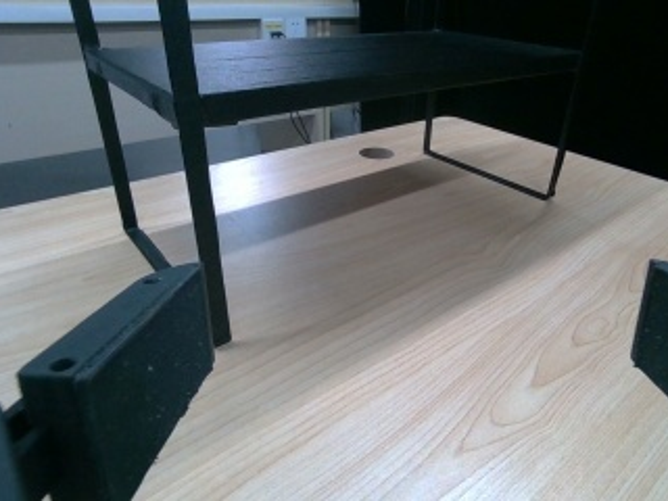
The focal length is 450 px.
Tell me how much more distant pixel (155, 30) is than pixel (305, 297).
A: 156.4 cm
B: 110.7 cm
B: 110.7 cm
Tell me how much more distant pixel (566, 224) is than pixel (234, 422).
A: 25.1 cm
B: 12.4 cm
A: 25.1 cm
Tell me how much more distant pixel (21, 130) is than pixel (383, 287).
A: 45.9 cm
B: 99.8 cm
B: 99.8 cm
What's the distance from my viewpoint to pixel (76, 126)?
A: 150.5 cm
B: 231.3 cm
A: 150.5 cm
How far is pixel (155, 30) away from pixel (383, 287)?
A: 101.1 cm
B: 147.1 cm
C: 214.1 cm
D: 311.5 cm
B: 147.1 cm
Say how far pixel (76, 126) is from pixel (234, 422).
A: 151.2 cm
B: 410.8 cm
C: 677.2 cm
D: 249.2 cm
A: 151.2 cm
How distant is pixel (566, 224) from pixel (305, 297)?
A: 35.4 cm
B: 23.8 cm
A: 35.4 cm
